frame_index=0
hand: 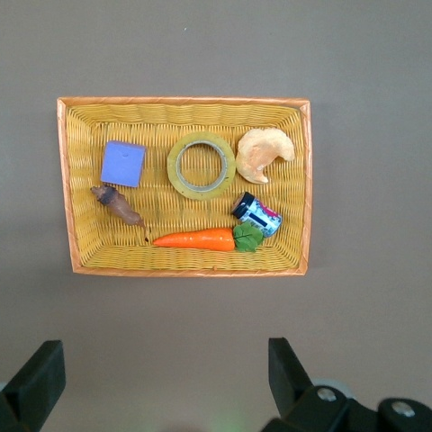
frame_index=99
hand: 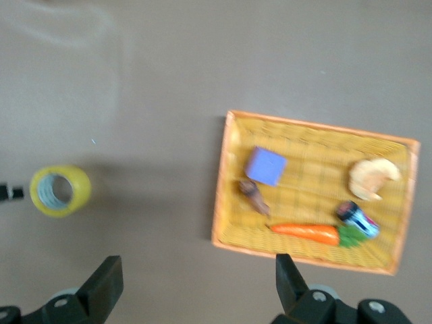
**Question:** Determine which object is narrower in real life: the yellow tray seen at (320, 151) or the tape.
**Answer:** The tape

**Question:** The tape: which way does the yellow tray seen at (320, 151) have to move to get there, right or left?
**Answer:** Left

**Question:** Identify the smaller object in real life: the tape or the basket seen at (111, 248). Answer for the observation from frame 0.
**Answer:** The tape

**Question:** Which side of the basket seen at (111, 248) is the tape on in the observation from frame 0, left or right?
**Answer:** Right

